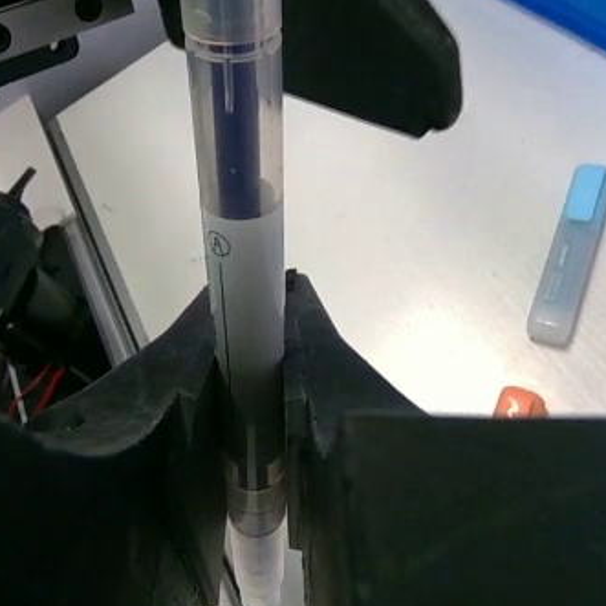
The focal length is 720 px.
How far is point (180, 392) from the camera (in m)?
0.086
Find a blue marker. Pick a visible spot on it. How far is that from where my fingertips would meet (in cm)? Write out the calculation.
Where the fingertips would meet: at (260, 290), depth ≈ 14.9 cm
Blue marker: at (559, 295), depth ≈ 40.6 cm
Ahead = object depth − fingertip depth = 40.6 − 14.9 = 25.7 cm
Right of the fingertips ≈ 15.9 cm
Down from the fingertips ≈ 3.6 cm
Total distance = √(ahead² + right² + down²) = √(25.7² + 15.9² + 3.6²) = 30.4 cm
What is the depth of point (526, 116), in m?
0.498
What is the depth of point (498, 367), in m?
0.405
